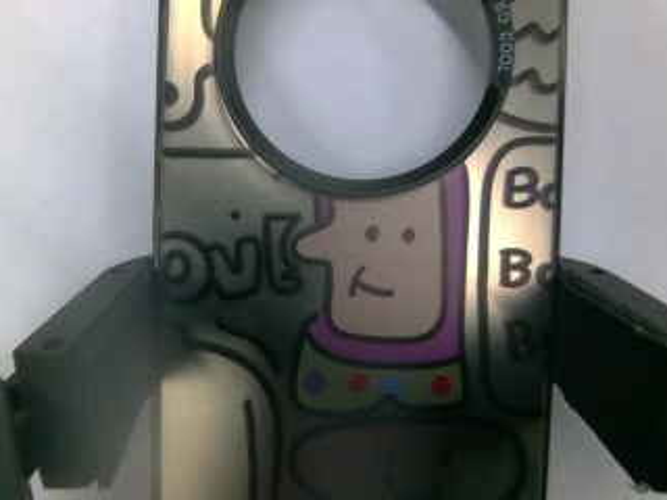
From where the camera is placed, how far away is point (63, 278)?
9.7 centimetres

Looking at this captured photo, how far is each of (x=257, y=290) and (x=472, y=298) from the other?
37 millimetres

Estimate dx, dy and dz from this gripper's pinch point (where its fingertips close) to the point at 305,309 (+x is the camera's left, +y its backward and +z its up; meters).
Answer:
(0.007, 0.036, -0.001)

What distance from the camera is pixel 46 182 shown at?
95mm

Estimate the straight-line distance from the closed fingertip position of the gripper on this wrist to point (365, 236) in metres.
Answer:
0.038

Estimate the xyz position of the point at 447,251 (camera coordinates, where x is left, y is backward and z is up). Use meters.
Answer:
(-0.019, -0.078, 0.000)

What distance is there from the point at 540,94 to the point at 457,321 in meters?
0.041

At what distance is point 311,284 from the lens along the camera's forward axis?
7.6cm

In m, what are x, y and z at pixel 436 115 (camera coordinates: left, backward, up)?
(-0.022, -0.098, 0.029)

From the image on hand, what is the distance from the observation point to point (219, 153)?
0.076 m

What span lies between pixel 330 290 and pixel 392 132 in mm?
40

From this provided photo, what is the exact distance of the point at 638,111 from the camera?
0.099 metres

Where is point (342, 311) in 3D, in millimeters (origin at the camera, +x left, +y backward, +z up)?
(-1, -77, -10)

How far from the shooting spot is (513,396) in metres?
0.080

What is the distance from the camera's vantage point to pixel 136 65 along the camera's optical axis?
0.311ft

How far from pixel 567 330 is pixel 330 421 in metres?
0.043

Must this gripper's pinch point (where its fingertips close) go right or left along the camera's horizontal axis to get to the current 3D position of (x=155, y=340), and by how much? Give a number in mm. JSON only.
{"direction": "left", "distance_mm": 33}

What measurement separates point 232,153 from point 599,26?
0.082 meters

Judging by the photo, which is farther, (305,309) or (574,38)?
(574,38)

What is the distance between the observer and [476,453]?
0.080m

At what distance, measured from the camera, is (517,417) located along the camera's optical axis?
0.264 ft

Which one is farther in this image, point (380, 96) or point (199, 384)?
point (380, 96)

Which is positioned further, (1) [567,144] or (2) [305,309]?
(1) [567,144]

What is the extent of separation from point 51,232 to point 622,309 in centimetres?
11.0

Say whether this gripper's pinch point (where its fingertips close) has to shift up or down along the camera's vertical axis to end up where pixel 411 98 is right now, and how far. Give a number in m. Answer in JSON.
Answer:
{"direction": "up", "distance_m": 0.041}
